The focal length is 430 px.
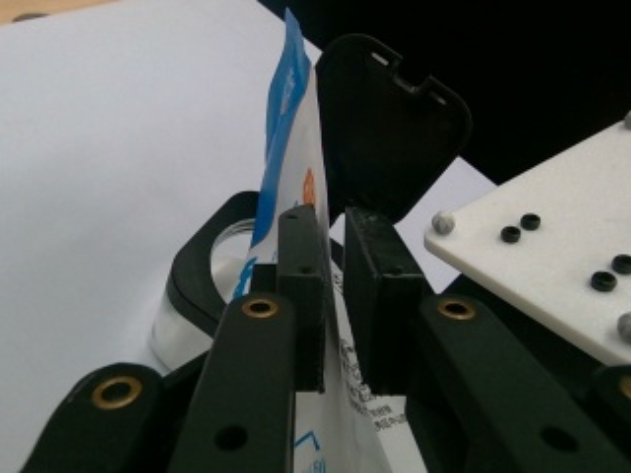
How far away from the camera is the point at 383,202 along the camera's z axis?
20.6 cm

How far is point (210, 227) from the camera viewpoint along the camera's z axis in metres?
0.18

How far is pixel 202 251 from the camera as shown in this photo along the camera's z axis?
0.578 feet

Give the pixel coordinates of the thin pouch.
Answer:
[288,119]

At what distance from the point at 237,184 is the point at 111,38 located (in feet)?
0.60

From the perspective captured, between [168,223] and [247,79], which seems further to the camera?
[247,79]

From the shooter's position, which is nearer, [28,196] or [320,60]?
[320,60]

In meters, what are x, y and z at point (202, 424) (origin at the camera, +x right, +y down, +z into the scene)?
(-0.014, 0.023, 0.050)

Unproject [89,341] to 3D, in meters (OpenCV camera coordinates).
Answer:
(-0.117, 0.055, 0.213)

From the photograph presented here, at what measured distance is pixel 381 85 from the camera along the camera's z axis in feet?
0.60

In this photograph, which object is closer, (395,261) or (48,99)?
(395,261)

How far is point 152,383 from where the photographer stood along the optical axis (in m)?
0.06

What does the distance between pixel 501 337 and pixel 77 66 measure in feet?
1.20

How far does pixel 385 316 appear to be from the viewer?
0.265ft

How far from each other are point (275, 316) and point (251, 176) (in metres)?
0.27

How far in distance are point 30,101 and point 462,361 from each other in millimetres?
332

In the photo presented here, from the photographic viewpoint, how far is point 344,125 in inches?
7.66

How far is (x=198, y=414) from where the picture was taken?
0.170 ft
